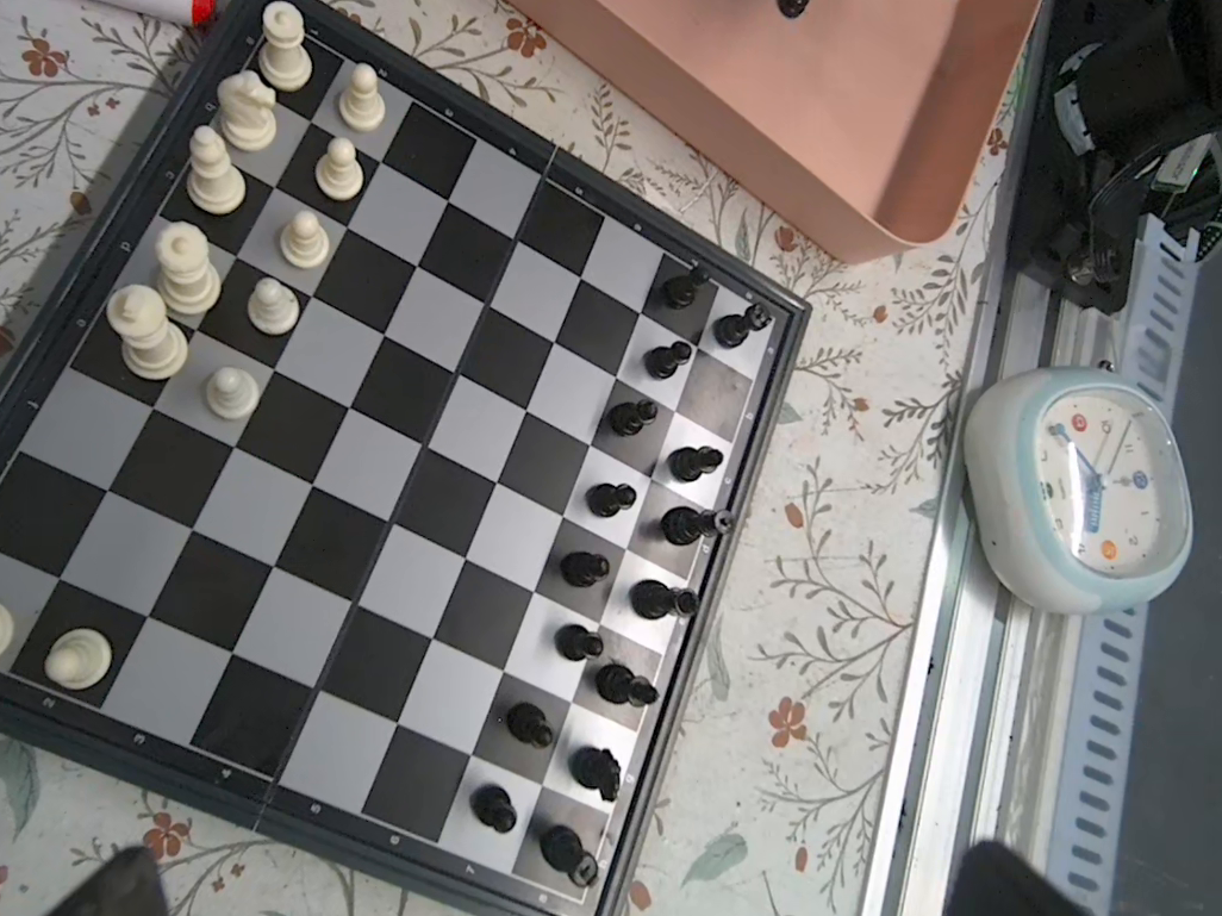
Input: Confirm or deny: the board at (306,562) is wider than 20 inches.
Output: no
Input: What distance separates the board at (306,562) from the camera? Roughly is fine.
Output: ~10 inches
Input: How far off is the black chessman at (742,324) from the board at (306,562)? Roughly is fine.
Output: ~7 inches
